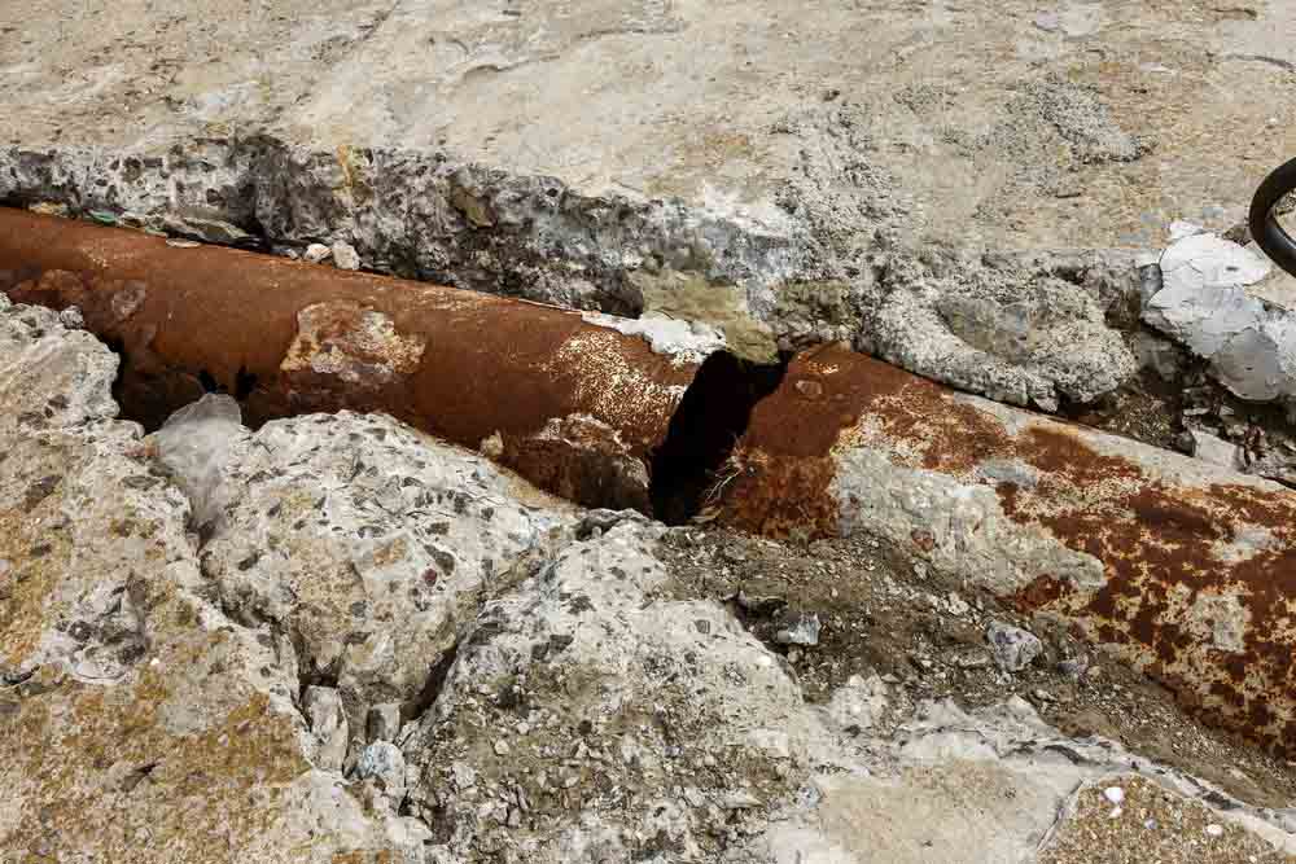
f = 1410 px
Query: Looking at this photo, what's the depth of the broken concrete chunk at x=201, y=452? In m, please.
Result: 1.124 m, roughly.
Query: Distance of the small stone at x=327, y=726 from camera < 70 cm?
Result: no
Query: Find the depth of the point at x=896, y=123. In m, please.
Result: Maybe 1.349 m.
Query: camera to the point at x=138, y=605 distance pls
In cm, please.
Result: 97.6 cm, roughly.
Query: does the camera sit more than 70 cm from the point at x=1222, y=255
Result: yes
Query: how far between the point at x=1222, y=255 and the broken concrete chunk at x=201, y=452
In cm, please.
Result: Roughly 84.0 cm in a straight line.
